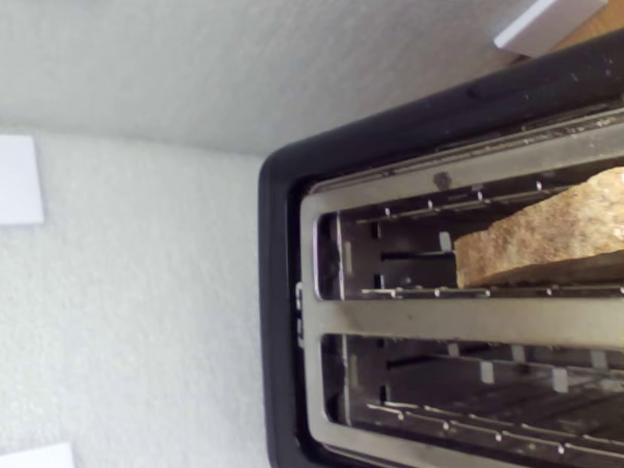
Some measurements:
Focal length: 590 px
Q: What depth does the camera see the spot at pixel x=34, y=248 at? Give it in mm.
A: 426
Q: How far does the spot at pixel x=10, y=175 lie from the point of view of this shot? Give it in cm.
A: 44.7
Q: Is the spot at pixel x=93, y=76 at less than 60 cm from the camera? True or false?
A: True
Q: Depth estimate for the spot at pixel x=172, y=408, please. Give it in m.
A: 0.417
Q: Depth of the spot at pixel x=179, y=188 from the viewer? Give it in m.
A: 0.521
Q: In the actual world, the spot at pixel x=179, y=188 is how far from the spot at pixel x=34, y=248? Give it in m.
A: 0.134
